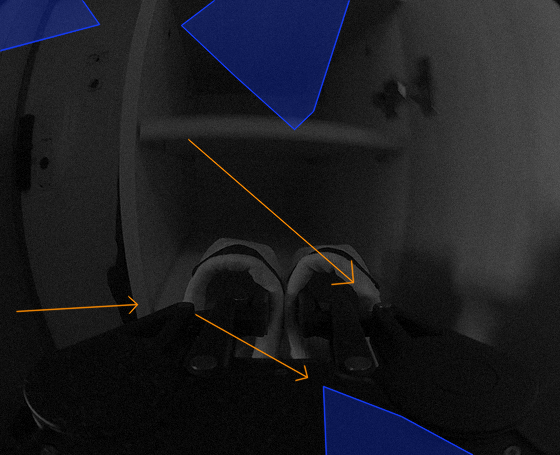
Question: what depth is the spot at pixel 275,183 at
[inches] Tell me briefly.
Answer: 24.5in from the camera.

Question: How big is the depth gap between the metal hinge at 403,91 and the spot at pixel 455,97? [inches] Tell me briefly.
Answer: Looks like 2.4in.

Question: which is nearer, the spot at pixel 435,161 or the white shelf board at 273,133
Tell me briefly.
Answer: The spot at pixel 435,161 is closest.

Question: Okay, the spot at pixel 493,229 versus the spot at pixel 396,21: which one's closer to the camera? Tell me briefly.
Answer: Going with the spot at pixel 493,229.

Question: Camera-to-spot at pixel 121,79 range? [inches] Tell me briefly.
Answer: 28.7in, roughly.

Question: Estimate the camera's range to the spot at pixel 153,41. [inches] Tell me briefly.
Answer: It's about 7.4in away.

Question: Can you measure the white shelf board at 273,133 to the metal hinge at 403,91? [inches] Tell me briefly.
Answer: Best guess: 5.6in.

